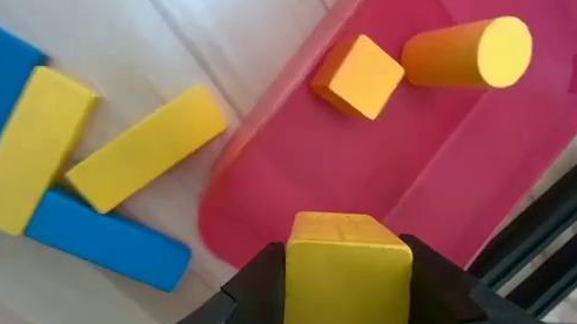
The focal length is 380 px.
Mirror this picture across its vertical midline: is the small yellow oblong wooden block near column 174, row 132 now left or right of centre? right
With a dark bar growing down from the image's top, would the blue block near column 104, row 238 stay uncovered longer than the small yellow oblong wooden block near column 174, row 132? yes
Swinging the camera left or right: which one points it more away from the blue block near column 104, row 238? right
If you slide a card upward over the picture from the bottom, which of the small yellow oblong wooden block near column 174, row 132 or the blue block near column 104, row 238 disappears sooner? the blue block
